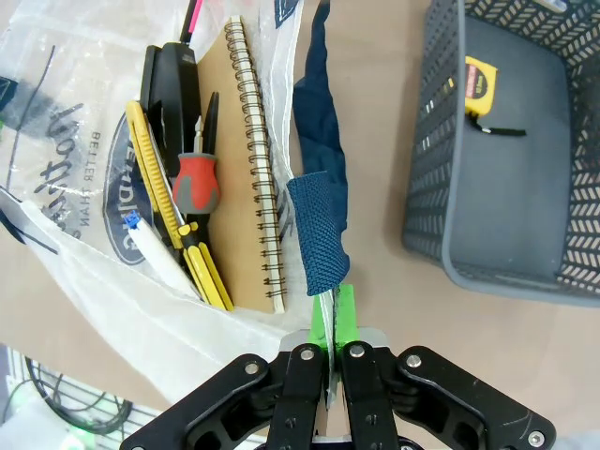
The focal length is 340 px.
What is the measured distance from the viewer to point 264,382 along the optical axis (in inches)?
3.76

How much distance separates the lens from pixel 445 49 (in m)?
0.23

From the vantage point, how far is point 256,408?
0.313ft

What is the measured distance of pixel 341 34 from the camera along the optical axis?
1.053ft

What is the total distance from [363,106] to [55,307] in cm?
42.0

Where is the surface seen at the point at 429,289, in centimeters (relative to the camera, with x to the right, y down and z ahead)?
(13.1, 5.8, 32.4)

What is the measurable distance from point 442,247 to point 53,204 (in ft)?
1.30

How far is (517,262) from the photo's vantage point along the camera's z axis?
0.32 metres

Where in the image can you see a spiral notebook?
(247, 170)

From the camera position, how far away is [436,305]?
324 mm

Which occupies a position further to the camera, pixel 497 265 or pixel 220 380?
pixel 497 265

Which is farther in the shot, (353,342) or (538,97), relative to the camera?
(538,97)

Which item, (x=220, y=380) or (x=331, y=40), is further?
(x=331, y=40)

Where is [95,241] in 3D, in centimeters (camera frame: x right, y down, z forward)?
(-22.3, 1.1, 32.4)

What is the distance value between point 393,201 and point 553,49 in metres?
0.31

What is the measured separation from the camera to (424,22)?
0.32 m

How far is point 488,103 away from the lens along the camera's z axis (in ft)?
0.99

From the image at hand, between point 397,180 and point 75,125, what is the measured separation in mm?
368
